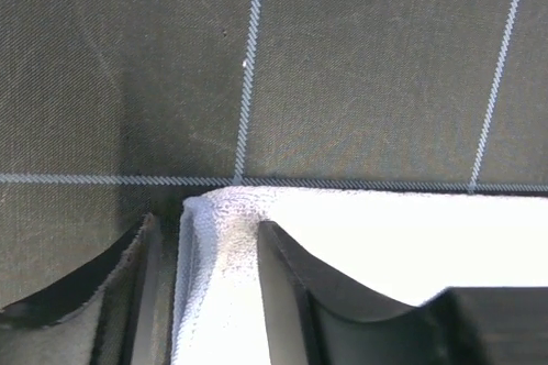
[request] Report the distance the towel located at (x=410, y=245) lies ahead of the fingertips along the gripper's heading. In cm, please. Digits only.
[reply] 0.9
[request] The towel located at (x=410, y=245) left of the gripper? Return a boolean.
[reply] false
